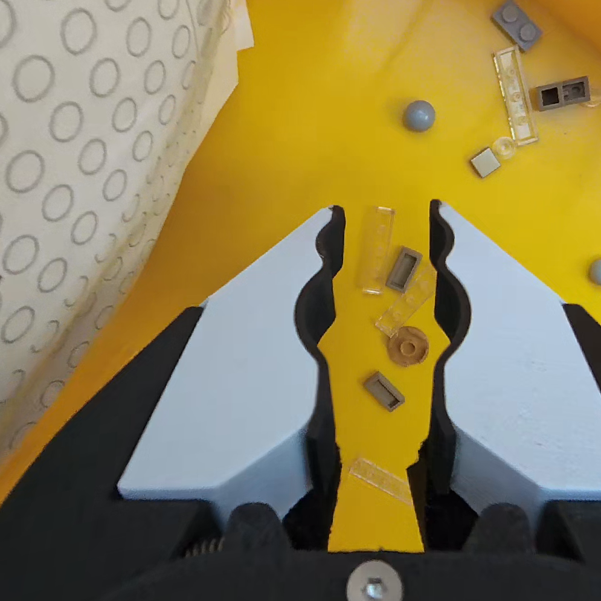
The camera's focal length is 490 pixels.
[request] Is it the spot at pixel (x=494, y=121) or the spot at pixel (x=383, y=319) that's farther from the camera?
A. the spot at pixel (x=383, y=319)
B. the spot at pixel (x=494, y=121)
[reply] A
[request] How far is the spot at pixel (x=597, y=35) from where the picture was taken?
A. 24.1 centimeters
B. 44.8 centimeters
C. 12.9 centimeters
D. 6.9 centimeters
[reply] C
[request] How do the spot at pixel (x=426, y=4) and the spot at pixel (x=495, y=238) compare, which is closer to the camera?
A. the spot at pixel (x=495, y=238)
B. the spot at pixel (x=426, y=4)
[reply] B
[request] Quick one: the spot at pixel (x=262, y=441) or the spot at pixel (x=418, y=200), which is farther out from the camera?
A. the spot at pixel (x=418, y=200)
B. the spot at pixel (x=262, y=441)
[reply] A
